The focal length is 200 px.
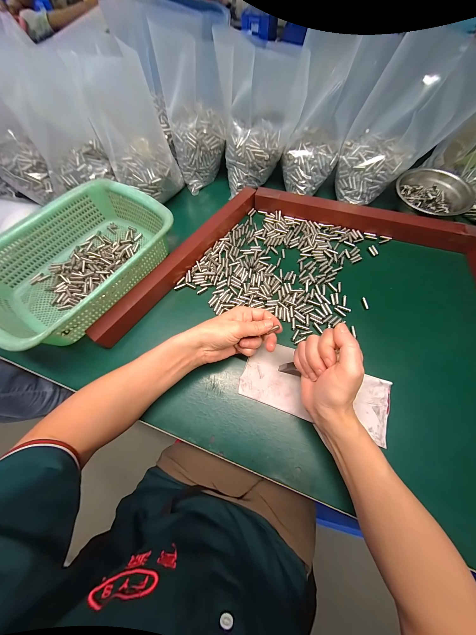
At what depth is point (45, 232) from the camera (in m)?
0.360

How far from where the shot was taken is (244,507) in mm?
347

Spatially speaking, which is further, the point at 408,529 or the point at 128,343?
the point at 128,343

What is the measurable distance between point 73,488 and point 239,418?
18.5cm

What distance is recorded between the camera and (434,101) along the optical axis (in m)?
0.300

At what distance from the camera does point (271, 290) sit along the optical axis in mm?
349

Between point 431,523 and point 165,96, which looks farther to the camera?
point 165,96

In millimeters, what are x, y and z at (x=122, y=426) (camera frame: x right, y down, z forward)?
(-146, 137, 257)

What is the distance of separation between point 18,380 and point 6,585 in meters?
0.636

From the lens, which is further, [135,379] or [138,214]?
[138,214]

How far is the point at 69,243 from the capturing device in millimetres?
396

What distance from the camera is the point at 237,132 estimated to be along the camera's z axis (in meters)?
0.397

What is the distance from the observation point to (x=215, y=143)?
16.27 inches

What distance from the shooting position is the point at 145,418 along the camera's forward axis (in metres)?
0.275

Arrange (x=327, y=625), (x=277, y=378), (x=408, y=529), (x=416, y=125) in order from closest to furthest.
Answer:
(x=408, y=529)
(x=277, y=378)
(x=416, y=125)
(x=327, y=625)

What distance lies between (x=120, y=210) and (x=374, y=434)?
567mm

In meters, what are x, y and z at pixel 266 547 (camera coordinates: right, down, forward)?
(0.045, 0.360, 0.319)

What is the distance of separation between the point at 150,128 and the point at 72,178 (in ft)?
0.565

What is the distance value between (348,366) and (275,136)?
0.451 m

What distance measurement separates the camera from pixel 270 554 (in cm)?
31.6

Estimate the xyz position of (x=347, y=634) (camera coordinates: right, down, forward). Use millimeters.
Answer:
(191, 554, 357)

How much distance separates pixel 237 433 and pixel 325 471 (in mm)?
113

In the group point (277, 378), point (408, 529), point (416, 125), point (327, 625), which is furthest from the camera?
point (327, 625)
